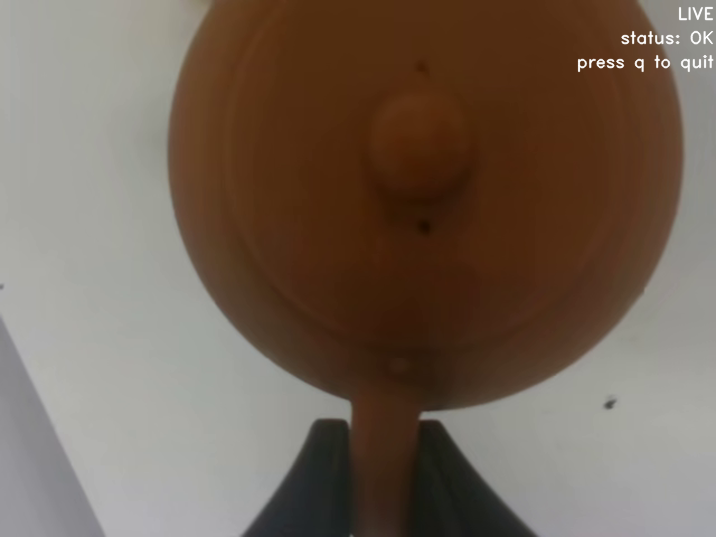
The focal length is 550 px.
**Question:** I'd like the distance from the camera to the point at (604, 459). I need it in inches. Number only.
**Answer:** 8.3

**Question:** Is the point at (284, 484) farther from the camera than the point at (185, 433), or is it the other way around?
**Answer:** point at (185, 433)

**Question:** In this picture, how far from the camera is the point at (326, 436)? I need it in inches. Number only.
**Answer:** 4.0

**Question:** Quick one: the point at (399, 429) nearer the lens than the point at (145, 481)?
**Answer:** Yes

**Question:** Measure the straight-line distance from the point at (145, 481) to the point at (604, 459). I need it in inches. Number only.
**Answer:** 7.8

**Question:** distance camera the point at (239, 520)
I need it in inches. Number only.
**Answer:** 9.8

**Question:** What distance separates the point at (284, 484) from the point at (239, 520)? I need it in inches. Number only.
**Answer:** 7.4

